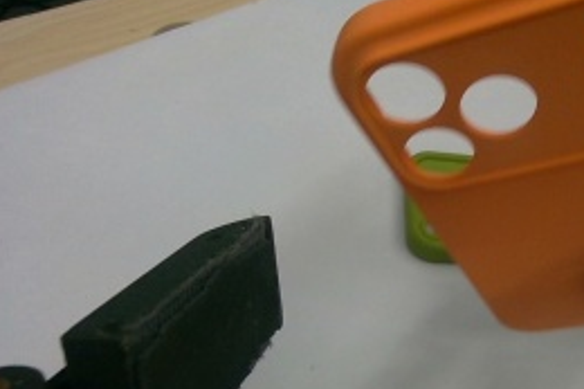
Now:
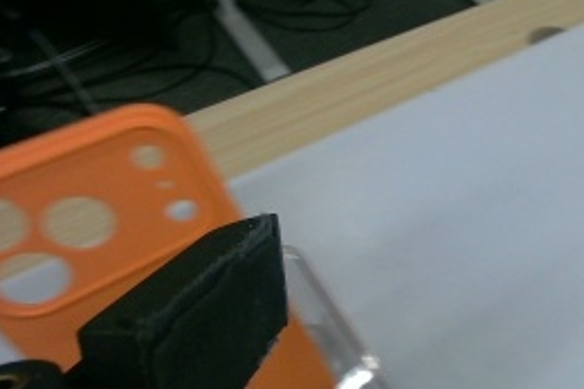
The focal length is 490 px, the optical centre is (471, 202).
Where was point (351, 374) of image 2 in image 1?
out of view
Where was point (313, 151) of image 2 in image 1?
out of view
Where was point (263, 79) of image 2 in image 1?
out of view
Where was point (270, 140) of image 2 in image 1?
out of view
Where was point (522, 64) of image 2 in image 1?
[116, 63]
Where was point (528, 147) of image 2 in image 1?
[102, 167]
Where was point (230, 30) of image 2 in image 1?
out of view
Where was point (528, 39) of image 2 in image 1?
[152, 37]
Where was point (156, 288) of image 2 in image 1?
on the gripper
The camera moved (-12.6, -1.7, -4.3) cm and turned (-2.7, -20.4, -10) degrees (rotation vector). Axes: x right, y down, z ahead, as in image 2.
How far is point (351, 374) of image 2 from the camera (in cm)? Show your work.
In image 1: out of view, so can't triangulate
Depth by eye ≈ 24.3 cm
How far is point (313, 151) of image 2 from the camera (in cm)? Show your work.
In image 1: out of view, so can't triangulate
Depth by eye ≈ 32.7 cm
